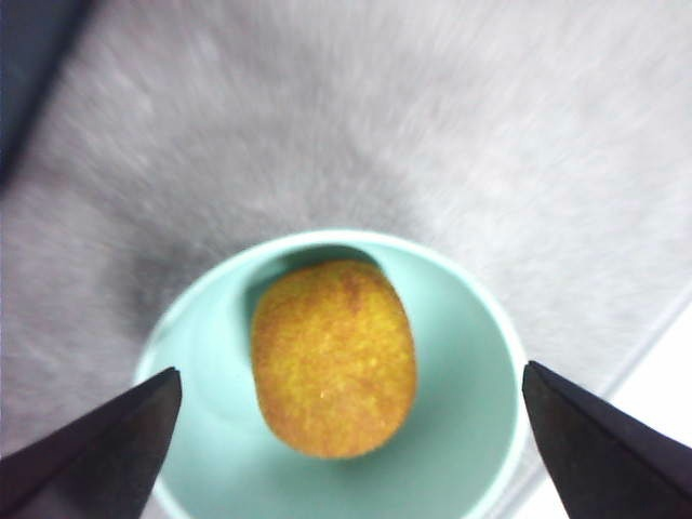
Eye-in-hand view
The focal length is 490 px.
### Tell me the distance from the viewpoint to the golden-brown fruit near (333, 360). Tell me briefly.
Close to 15.6 cm.

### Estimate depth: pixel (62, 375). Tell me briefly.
About 19.7 cm.

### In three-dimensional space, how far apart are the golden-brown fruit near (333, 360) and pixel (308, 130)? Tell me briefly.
Roughly 8.3 cm.

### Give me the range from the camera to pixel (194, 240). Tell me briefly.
18.6 cm.

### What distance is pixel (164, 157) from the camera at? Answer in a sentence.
It's 17.7 cm away.

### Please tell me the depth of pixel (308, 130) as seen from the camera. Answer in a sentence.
I'd estimate 17.8 cm.

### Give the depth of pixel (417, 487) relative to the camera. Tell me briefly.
Approximately 18.4 cm.

